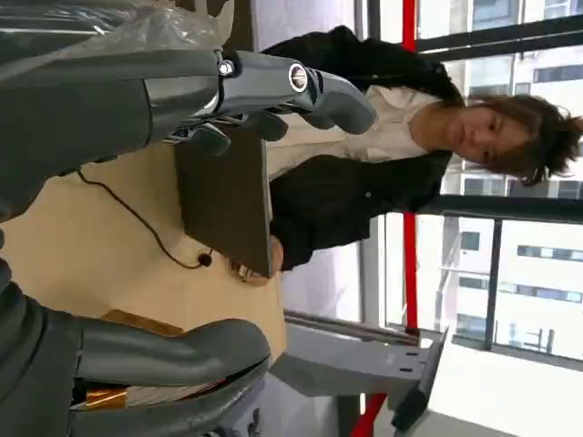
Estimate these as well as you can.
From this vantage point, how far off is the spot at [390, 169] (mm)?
Maybe 846 millimeters.
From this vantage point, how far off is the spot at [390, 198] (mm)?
Maybe 857 millimeters.
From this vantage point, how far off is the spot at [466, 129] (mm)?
Maybe 753 millimeters.
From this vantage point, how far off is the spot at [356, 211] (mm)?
Maybe 877 millimeters.
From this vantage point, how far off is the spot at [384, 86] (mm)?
Maybe 823 millimeters.
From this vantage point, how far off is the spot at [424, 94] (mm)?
Maybe 812 millimeters.
